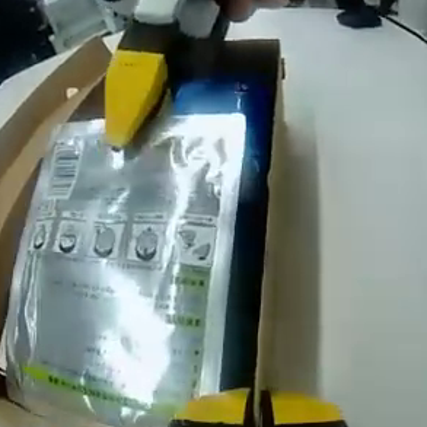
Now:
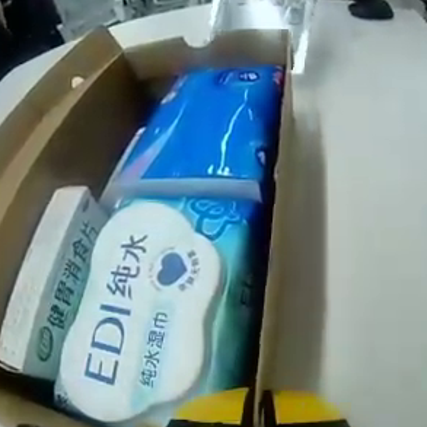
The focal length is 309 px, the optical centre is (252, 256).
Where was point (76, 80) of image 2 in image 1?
[71, 91]
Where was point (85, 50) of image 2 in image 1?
[79, 61]
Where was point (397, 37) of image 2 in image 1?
[385, 45]
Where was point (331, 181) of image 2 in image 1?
[322, 188]
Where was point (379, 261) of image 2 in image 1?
[371, 265]
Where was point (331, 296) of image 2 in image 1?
[325, 300]
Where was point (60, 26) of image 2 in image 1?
[52, 37]
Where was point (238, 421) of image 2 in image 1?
[239, 421]
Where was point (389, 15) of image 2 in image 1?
[378, 23]
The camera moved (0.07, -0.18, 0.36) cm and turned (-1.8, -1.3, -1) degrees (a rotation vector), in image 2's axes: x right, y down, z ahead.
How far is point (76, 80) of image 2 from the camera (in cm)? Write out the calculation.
In image 1: (71, 91)
Lens distortion: too large to triangulate
Depth by eye ~ 24.5 cm
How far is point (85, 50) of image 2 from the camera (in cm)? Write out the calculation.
In image 1: (79, 61)
Lens distortion: too large to triangulate
Depth by eye ~ 21.6 cm
